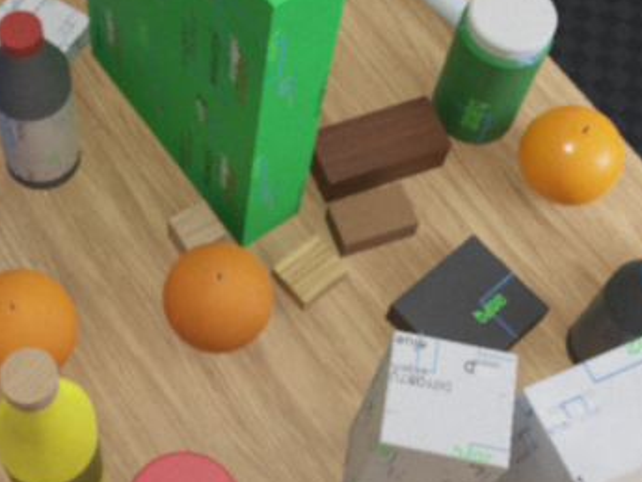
Can you tell how far the box seen at (371, 220) is from the camera? (Unit: cm) A rough figure will do. roughly 93cm
I want to know how far point (108, 469) is from the camera. (Unit: cm) A rough figure will do. roughly 86cm
In this picture, how far from the camera is the block seen at (309, 272)? (Unit: cm) A rough figure will do. roughly 92cm
